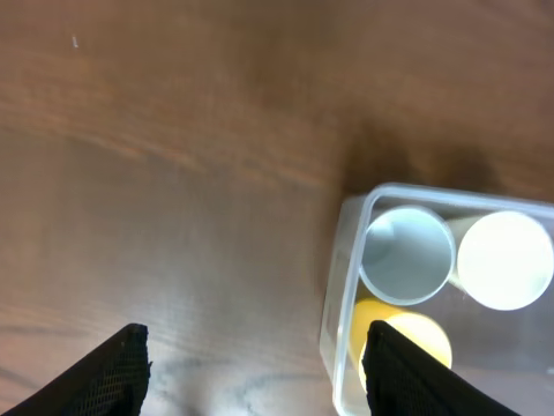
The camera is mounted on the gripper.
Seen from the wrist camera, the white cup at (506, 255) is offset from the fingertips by 20.8 cm to the right.
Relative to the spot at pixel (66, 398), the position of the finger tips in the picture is higher.
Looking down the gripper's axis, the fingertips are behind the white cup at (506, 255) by 18.2 cm.
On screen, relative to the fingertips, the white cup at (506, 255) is higher.
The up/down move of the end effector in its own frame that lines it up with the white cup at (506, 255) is 9.4 cm down.
